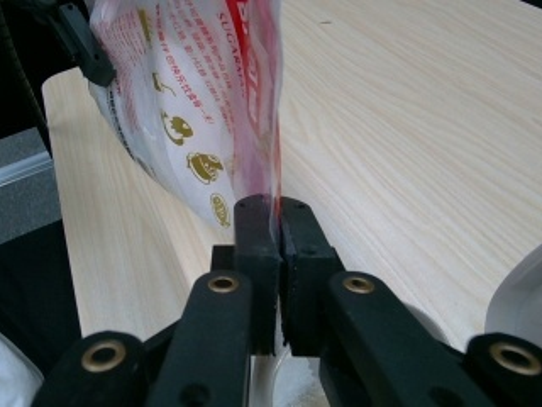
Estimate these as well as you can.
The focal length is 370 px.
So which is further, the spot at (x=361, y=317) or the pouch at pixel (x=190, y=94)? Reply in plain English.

It's the pouch at pixel (x=190, y=94).

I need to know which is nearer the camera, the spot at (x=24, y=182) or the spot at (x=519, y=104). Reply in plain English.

The spot at (x=519, y=104), by the look of it.

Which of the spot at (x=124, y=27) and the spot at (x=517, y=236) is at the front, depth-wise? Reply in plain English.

The spot at (x=124, y=27) is nearer the lens.

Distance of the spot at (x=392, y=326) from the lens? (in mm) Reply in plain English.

It's about 62 millimeters away.

